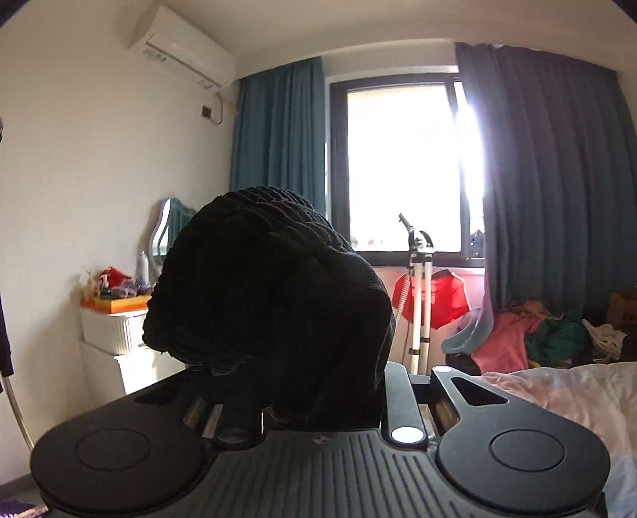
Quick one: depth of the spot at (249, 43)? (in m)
1.721 m
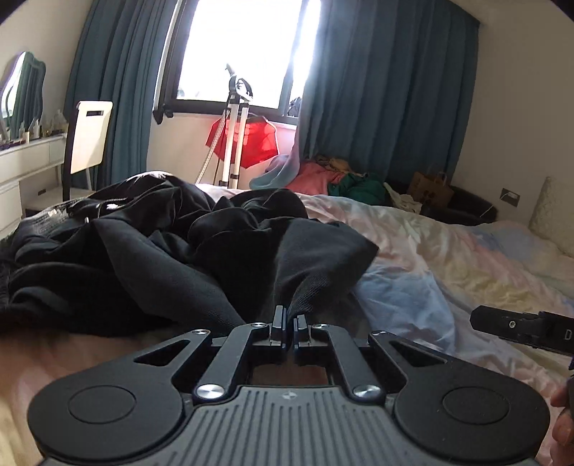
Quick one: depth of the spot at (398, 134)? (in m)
1.789 m
